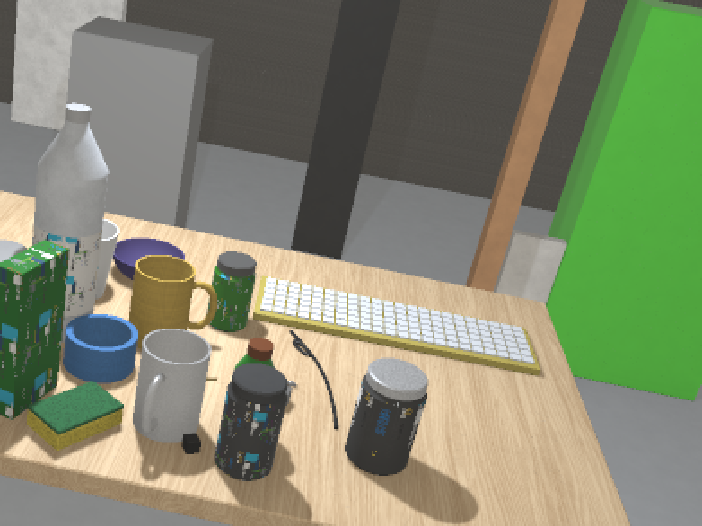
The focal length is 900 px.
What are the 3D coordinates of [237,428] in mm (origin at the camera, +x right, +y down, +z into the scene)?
(-123, 179, 966)

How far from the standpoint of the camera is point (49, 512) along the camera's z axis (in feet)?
6.385

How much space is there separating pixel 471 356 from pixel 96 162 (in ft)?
2.033

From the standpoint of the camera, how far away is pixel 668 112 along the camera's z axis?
272.5 centimetres

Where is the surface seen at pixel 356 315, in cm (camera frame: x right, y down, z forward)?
(0.7, 8.0, 139.0)

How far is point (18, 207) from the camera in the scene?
59.76 inches

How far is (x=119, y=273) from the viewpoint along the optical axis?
137.8cm

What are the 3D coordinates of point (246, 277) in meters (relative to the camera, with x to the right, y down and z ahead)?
(-0.147, 0.020, 1.259)

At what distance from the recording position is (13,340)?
0.956 metres

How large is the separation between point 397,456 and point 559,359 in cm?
47.6

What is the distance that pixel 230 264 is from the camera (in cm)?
124.7

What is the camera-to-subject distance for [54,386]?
3.512 feet

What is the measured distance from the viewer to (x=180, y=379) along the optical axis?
3.262 feet

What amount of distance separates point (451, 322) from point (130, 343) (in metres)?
0.543

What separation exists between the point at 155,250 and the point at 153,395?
497 millimetres

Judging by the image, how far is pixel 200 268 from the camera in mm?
1457
